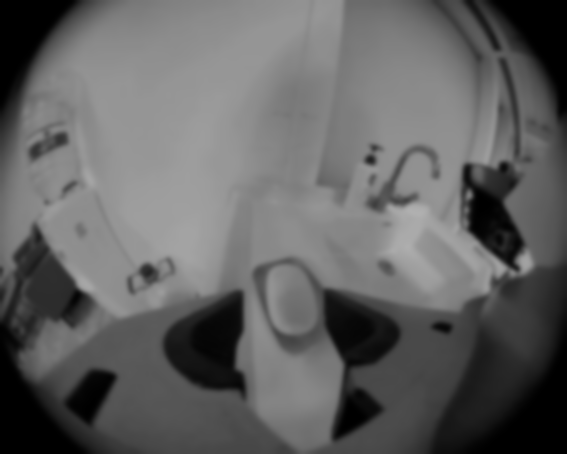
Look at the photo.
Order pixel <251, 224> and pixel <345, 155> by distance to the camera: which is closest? pixel <251, 224>
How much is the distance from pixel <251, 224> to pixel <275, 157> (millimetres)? 210
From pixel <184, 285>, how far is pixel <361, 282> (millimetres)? 699
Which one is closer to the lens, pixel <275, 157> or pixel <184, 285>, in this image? pixel <275, 157>
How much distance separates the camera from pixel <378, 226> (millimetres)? 413
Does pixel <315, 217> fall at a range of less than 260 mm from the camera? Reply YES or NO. NO
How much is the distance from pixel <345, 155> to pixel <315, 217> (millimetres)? 371
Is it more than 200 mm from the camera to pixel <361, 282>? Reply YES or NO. YES
